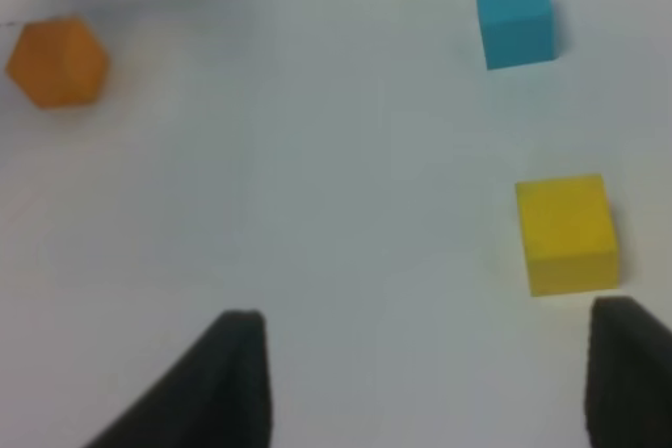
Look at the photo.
For my lab report, what is the width of the yellow block seen at (565, 235), in millimetres? Format: JSON
Answer: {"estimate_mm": 41}
Depth reading at the blue block seen at (516, 15), in millimetres? Format: JSON
Answer: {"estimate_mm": 431}
Depth reading at the yellow block seen at (565, 235), in millimetres? Format: JSON
Answer: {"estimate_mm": 354}
